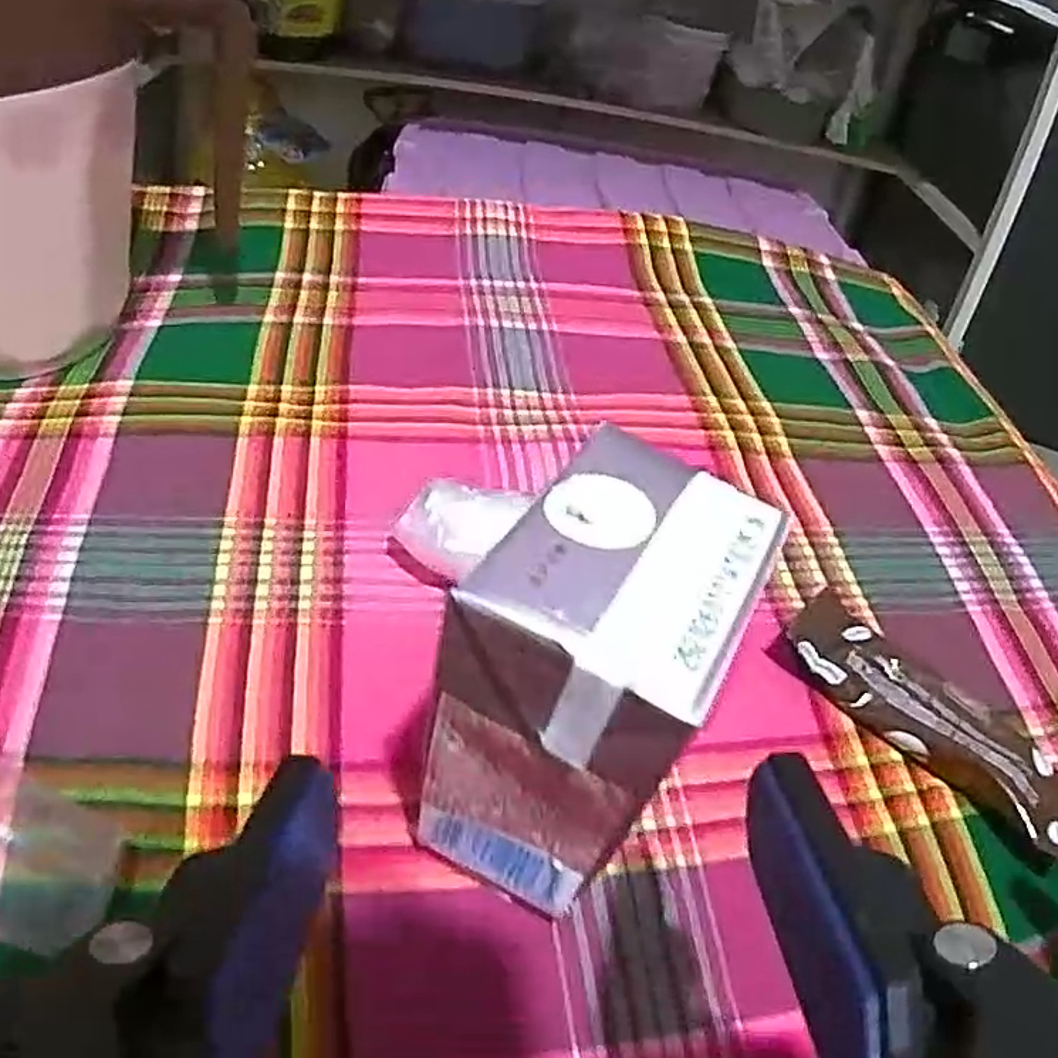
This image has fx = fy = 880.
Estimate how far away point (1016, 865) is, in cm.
17.4
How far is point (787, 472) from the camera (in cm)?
26.8
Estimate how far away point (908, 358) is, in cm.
34.7
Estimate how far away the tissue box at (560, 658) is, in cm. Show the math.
Real span ≈ 3.6 cm
Opposite edges: (447, 599), (696, 729)
Apparent span = √((696 − 447)² + (729 − 599)²) = 281 px
Depth = focal length × real span ÷ apparent span = 880 × 3.6 ÷ 281 = 11.3 cm
